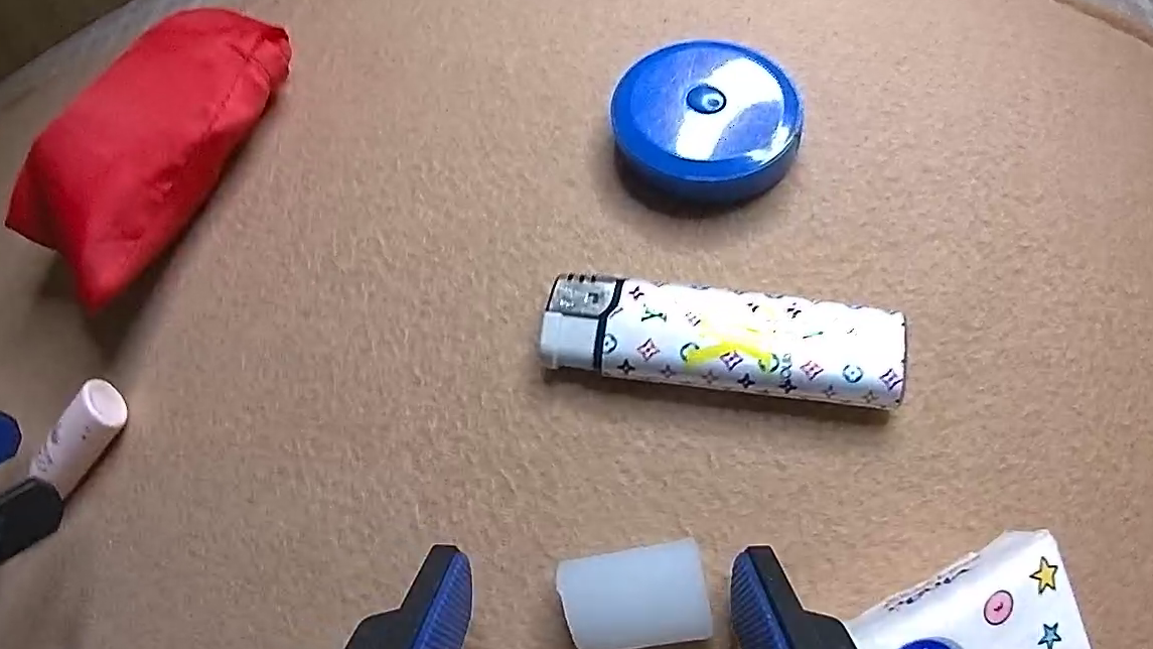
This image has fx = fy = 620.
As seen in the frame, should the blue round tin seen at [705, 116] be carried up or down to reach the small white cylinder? Down
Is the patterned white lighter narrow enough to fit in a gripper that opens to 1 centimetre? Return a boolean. False
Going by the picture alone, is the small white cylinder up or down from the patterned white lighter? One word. Down
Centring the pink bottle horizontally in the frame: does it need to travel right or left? Right
